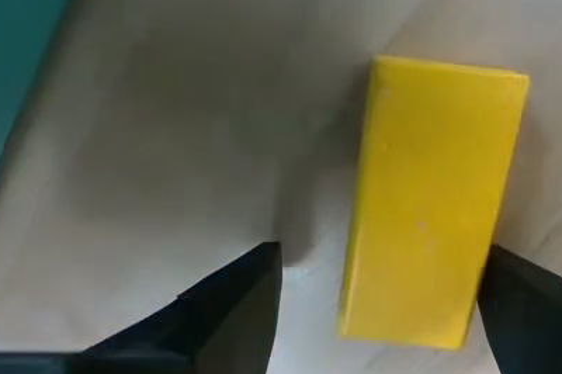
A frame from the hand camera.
<question>How far must the arm move sideways so the gripper is aligned with the yellow block at <433, 201>?</question>
<answer>Right: 0.8 centimeters.</answer>
<question>What vertical jog, in the gripper's frame, puts the fingertips in line with the yellow block at <433, 201>?</question>
<answer>Up: 2.2 centimeters.</answer>
<question>Find the distance between the yellow block at <433, 201> and the camera.</question>
<answer>9.0 centimeters.</answer>
